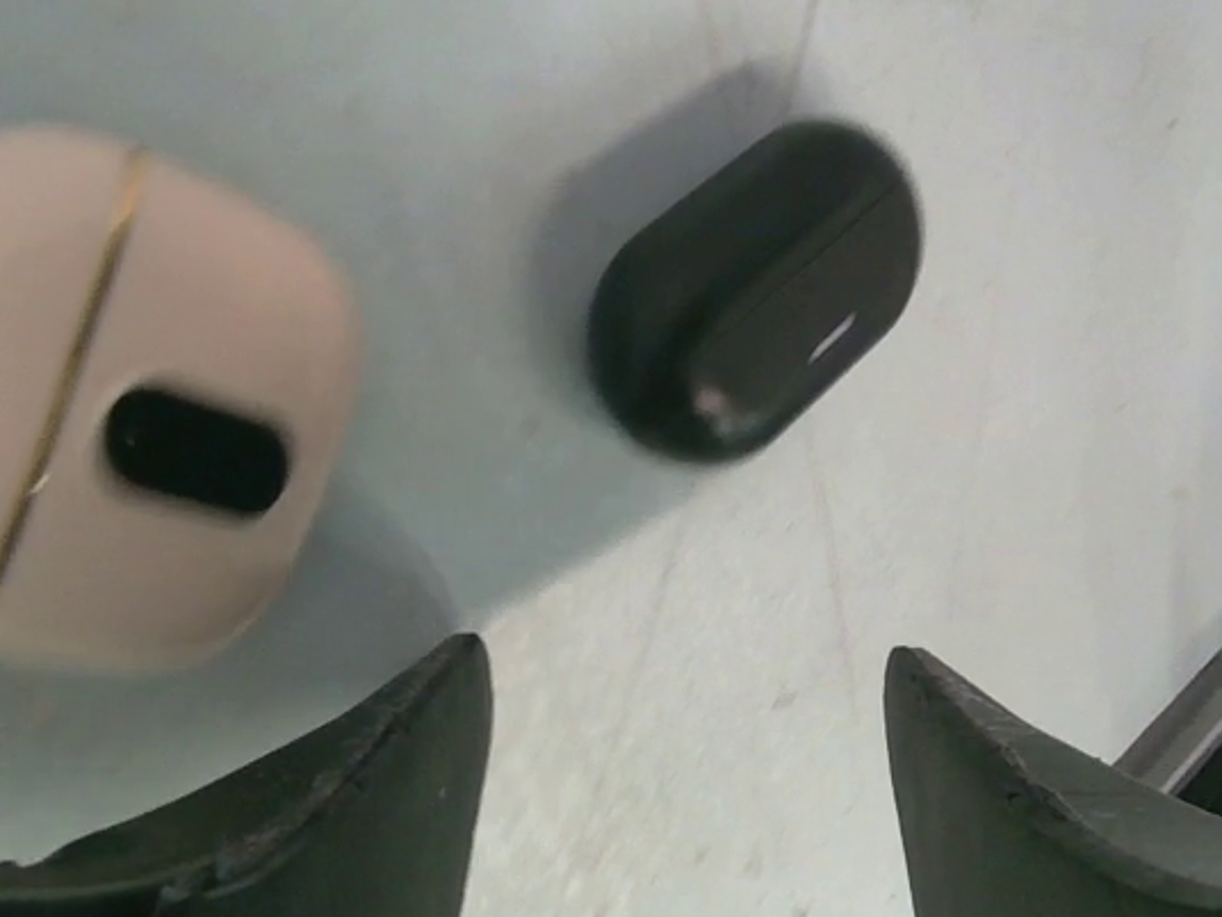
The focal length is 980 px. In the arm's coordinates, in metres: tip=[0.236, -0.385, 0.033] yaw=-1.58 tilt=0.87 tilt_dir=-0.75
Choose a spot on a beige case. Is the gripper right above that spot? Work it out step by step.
Beige case: at (83, 274)
Spot straight below the gripper: (593, 621)
Error right in the image: about -0.071 m
Error up in the image: about 0.058 m
Image right, in the arm's axes = (cos(yaw), sin(yaw)) = (cos(-1.58), sin(-1.58)) = (-0.009, -1.000)
Image up, in the arm's axes = (-sin(yaw), cos(yaw)) = (1.000, -0.009)
Move = error right * image right + error up * image up = -0.071 * (-0.009, -1.000) + 0.058 * (1.000, -0.009) = (0.059, 0.070) m
Target = tip + move = (0.236, -0.385) + (0.059, 0.070) = (0.295, -0.315) m
Distance to move = sqrt(0.059^2 + 0.070^2) = 0.092 m
Lined up (within 0.02 m)? 0.092 >= 0.02, so no
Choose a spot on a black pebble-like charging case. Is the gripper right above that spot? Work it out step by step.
Black pebble-like charging case: at (753, 290)
Spot straight below the gripper: (593, 621)
Error right in the image: about 0.013 m
Error up in the image: about 0.055 m
Image right, in the arm's axes = (cos(yaw), sin(yaw)) = (cos(-1.58), sin(-1.58)) = (-0.009, -1.000)
Image up, in the arm's axes = (-sin(yaw), cos(yaw)) = (1.000, -0.009)
Move = error right * image right + error up * image up = 0.013 * (-0.009, -1.000) + 0.055 * (1.000, -0.009) = (0.055, -0.013) m
Target = tip + move = (0.236, -0.385) + (0.055, -0.013) = (0.291, -0.398) m
Distance to move = sqrt(0.055^2 + (-0.013)^2) = 0.057 m
Lined up (within 0.02 m)? 0.057 >= 0.02, so no
